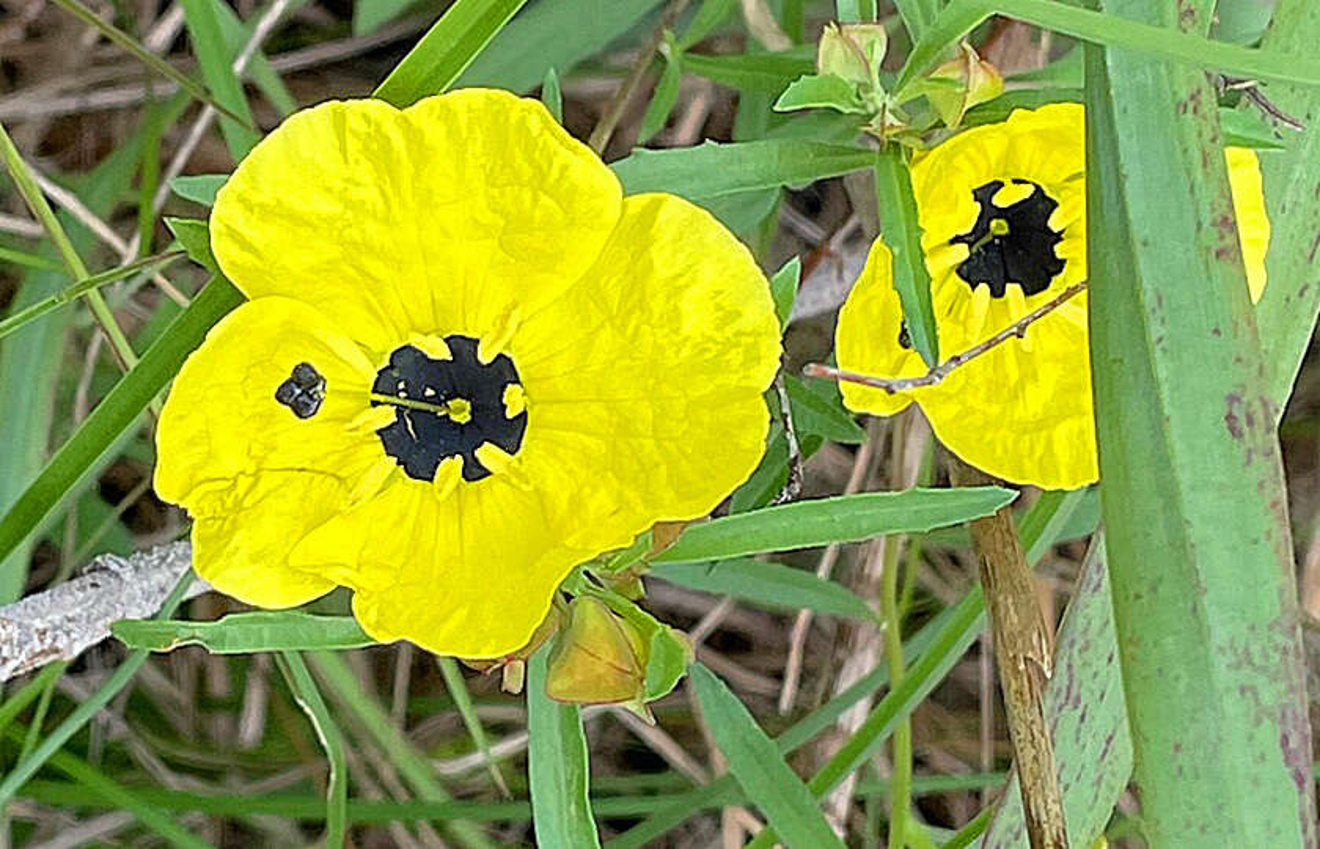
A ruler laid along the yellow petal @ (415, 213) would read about 0.029m.
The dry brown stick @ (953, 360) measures 0.001m across.
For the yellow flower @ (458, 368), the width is 0.045m.
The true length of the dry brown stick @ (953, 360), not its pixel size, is 0.021m.
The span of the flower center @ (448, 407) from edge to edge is 0.011m.
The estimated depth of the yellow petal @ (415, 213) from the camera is 0.180m.
